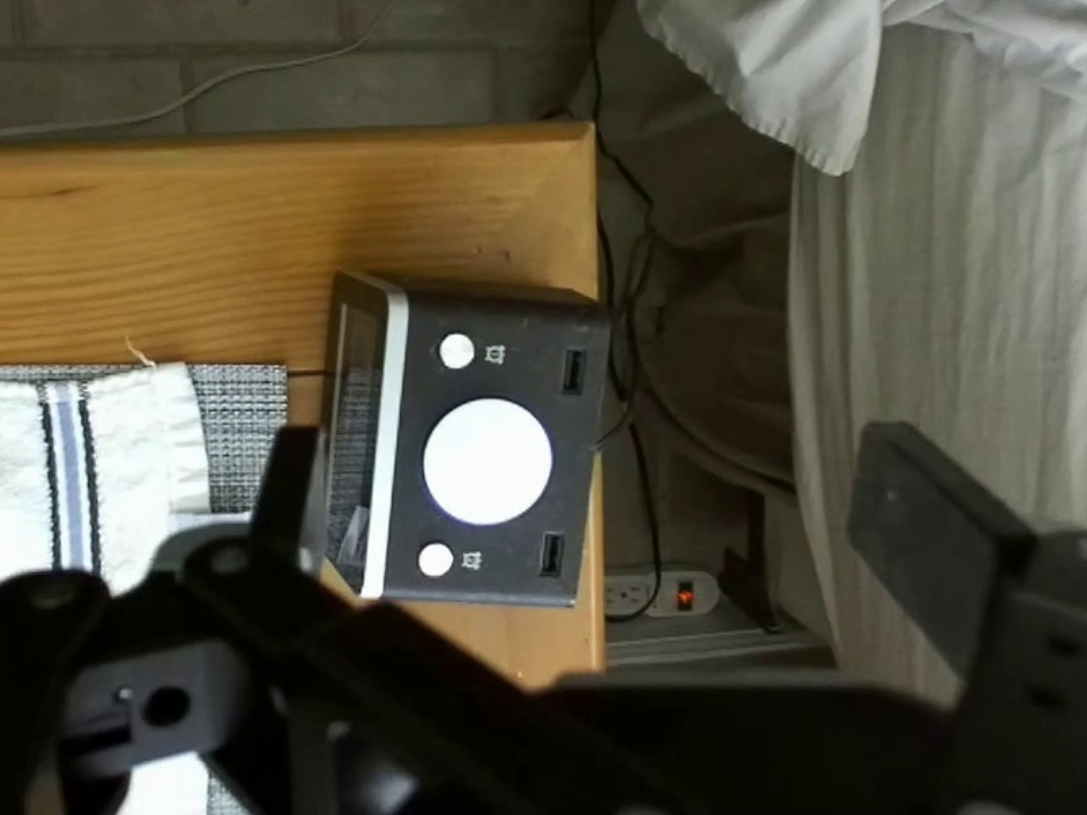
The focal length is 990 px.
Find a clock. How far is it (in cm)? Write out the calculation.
Location: (529, 383)
Edges: (448, 602), (474, 287)
Size in the image = √((474 − 448)² + (602 − 287)²) = 316 px
True size ≈ 9.9 cm
Depth = focal length × true size ÷ size in the image = 990 × 9.9 ÷ 316 = 31.0 cm
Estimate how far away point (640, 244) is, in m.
0.966
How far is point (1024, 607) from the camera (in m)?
0.097
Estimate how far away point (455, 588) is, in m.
0.309
